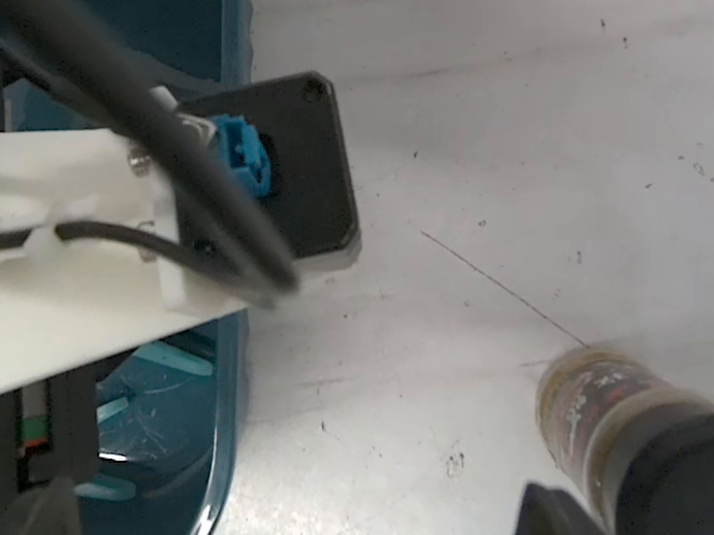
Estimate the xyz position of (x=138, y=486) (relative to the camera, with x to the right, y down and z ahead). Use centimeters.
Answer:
(-7.8, 6.9, 25.6)

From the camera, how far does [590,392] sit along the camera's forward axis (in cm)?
20.0

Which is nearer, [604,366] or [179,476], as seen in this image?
[604,366]

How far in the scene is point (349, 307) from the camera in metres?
0.252

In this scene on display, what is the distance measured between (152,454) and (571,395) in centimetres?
14.3

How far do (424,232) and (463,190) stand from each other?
0.019 m

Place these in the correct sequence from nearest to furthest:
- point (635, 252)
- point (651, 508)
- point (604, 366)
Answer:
1. point (651, 508)
2. point (604, 366)
3. point (635, 252)

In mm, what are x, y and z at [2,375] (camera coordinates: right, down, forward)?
(-68, 19, 133)

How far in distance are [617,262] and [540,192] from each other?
32mm

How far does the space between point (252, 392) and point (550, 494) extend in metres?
0.165

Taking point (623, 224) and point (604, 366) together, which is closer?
point (604, 366)

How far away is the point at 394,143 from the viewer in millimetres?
249

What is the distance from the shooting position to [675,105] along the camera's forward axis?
239mm

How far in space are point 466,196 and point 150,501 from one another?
147 mm

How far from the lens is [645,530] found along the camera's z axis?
142 mm

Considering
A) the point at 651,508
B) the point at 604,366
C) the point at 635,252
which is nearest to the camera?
the point at 651,508

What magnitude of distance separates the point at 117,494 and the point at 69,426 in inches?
4.61

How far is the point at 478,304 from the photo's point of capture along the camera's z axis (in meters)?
0.247

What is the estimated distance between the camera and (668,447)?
0.144 metres

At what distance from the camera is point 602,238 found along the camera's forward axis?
0.243m

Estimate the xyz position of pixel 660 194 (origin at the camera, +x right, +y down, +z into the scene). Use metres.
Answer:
(0.100, -0.025, 0.240)

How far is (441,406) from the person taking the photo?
0.249 m

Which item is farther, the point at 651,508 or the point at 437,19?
the point at 437,19
